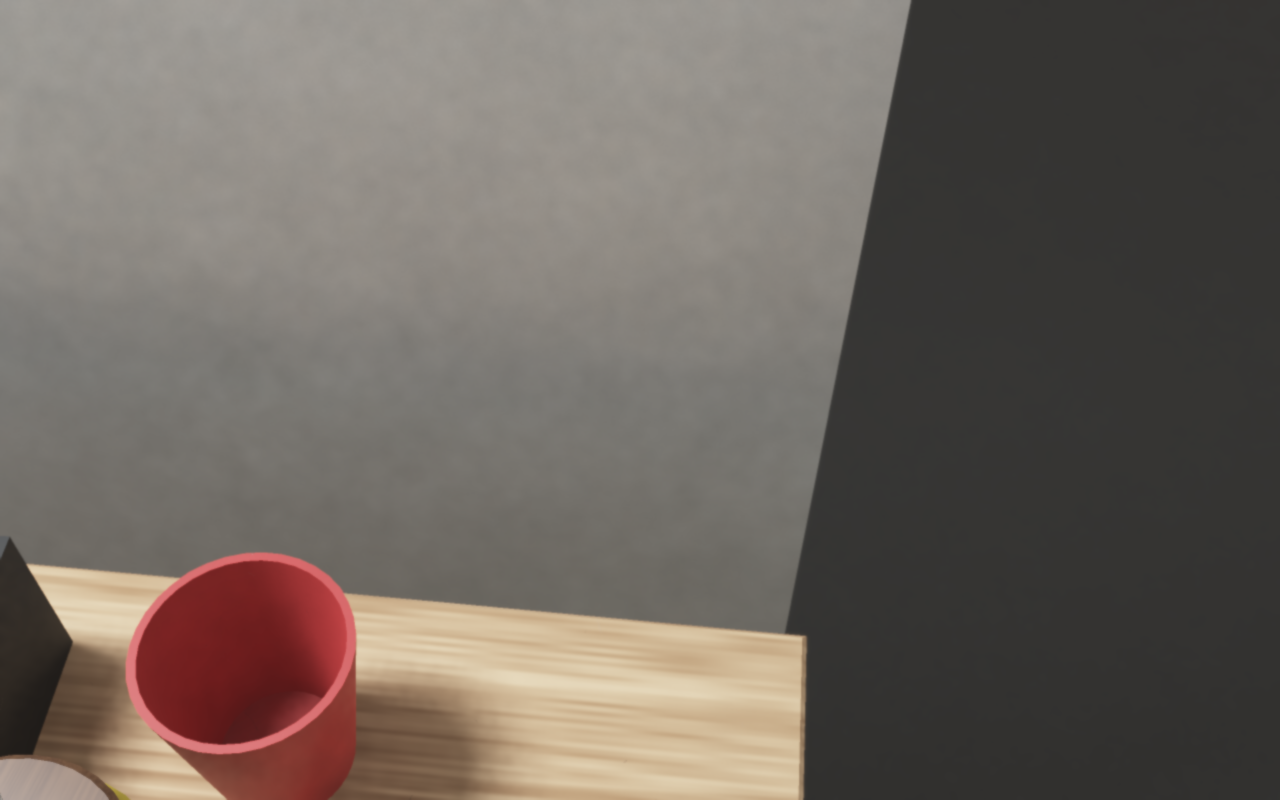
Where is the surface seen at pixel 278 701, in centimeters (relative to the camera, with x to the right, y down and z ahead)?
(-13.8, 11.5, 52.7)

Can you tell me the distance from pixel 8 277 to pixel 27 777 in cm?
33.7

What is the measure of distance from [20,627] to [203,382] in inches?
7.94

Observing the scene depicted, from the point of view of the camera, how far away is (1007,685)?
1.39 metres

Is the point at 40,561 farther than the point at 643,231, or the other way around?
the point at 40,561

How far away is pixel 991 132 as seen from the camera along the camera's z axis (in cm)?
193.6

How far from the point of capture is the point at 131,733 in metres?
0.52

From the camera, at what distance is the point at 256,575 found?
48.3cm

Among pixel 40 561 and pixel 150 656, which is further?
pixel 40 561

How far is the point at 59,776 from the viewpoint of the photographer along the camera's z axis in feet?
1.19

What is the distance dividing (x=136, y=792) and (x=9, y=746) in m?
0.05

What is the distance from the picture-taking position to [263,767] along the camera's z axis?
1.476 feet

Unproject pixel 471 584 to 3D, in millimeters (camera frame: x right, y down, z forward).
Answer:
(-98, 108, 804)

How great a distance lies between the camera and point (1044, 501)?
1.53 m

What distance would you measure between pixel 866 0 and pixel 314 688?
1.065ft

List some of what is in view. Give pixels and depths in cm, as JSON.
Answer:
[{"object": "cup", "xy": [251, 676], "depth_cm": 51.7}]

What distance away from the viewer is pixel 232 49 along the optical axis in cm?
51.9

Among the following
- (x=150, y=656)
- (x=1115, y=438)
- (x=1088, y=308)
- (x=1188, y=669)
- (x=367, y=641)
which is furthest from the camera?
(x=1088, y=308)
